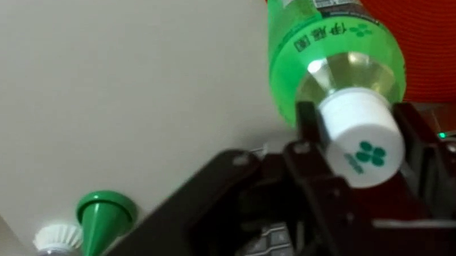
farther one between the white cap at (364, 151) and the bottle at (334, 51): The bottle.
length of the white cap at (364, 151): 3.9 centimeters.
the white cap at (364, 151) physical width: 2.5 centimeters.
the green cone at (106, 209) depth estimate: 48.4 centimeters.
